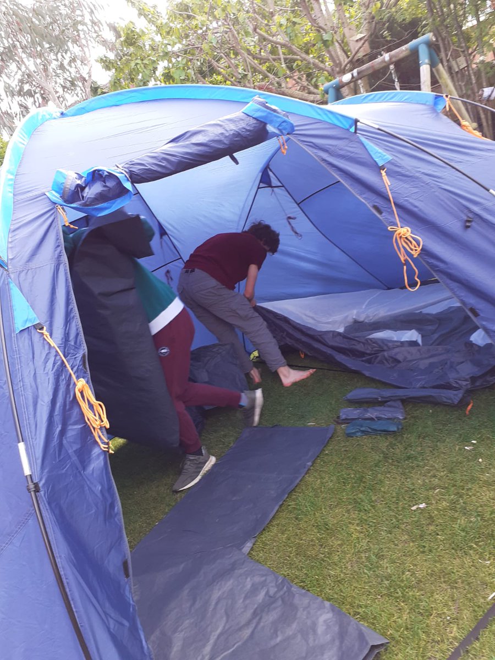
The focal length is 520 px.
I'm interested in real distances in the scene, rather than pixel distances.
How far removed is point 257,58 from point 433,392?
5.98 meters

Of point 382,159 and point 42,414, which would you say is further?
point 382,159

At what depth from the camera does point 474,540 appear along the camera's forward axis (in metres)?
1.85

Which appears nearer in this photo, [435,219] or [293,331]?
[435,219]

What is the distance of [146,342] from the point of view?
2.24m

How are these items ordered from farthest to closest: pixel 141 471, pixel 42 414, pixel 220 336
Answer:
1. pixel 220 336
2. pixel 141 471
3. pixel 42 414

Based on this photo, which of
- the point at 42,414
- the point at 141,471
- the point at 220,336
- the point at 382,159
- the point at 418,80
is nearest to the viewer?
the point at 42,414

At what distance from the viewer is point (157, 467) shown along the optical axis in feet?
9.79

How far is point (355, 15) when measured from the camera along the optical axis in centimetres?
731

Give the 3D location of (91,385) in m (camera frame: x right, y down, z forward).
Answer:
(-0.51, 0.18, 1.70)

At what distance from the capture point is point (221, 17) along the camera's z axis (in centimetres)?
614

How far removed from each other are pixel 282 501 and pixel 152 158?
155 cm

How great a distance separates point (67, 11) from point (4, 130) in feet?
12.0

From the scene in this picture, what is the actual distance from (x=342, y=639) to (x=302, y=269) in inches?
115

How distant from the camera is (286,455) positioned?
267 cm

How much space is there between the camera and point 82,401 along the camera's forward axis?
165 cm

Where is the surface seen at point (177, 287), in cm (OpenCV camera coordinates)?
(-45, -27, 341)

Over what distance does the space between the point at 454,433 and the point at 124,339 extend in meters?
1.58

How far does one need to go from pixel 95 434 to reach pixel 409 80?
7465 mm

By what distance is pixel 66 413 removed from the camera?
5.32ft

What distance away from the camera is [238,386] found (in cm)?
339

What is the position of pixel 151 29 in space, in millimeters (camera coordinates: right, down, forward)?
(-1371, -4293, 7484)

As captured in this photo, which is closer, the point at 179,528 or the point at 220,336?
the point at 179,528
